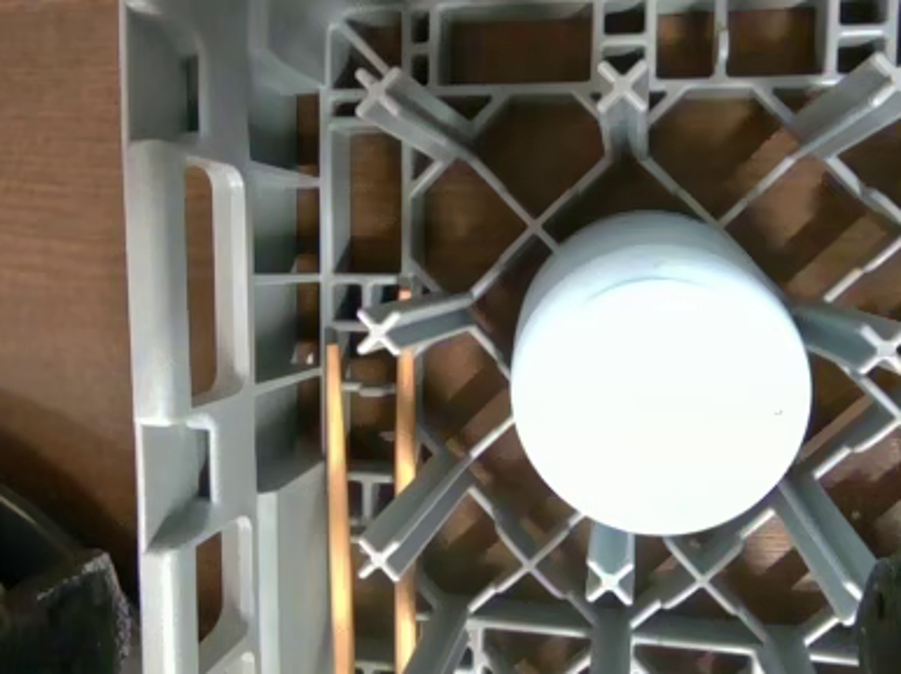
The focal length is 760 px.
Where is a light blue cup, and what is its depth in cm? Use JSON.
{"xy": [659, 374], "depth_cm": 14.3}
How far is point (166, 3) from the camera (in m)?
0.173
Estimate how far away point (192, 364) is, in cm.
28.8
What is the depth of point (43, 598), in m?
0.079
